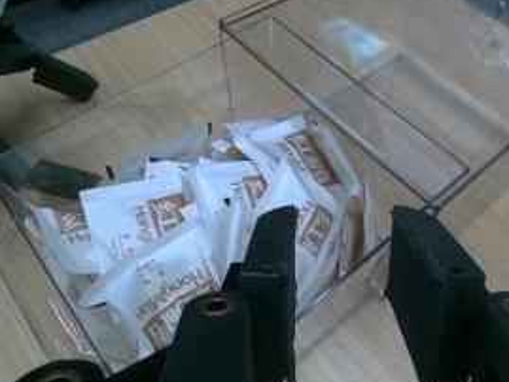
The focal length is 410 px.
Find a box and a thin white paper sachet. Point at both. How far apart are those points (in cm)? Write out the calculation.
Box: at (428, 70), depth ≈ 37.4 cm
Thin white paper sachet: at (133, 212), depth ≈ 20.8 cm
Gap in the image plane ≈ 23.6 cm
Depth gap = 37.4 - 20.8 = 16.6 cm
Distance = √(gap in the image plane² + depth gap²) = √(23.6² + 16.6²) = 28.9 cm
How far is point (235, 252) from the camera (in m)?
0.180
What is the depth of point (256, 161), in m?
0.236
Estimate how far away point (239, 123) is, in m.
0.263
